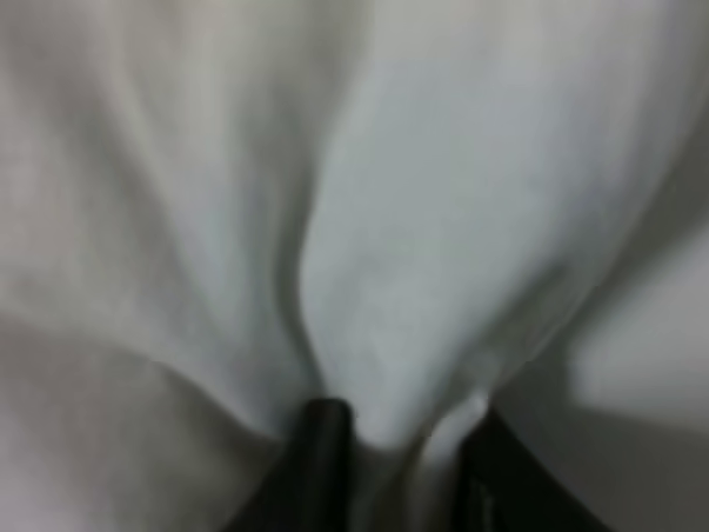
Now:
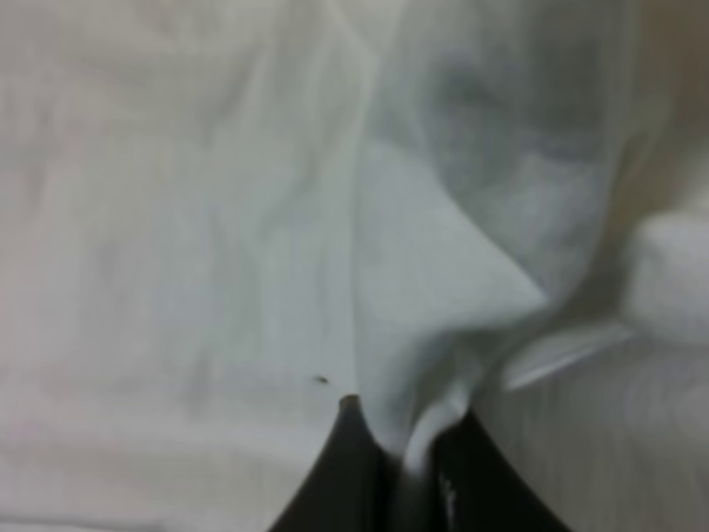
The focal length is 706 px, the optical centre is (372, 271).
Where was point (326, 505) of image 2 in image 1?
on the gripper
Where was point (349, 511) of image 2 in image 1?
on the gripper
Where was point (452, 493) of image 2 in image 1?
on the gripper
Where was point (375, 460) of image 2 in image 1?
on the gripper
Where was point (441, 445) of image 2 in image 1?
on the gripper
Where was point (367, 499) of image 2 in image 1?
on the gripper
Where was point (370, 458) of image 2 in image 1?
on the gripper
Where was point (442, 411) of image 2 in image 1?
on the gripper
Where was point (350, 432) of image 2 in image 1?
on the gripper
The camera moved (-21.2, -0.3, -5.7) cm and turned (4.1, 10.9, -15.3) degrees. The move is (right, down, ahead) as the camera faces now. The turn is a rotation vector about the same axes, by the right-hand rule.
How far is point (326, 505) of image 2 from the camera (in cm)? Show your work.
Match in image 1: it moves with the camera, so can't triangulate
Estimated depth ≈ 8.6 cm
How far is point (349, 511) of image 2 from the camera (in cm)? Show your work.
Match in image 1: it moves with the camera, so can't triangulate
Estimated depth ≈ 8.4 cm
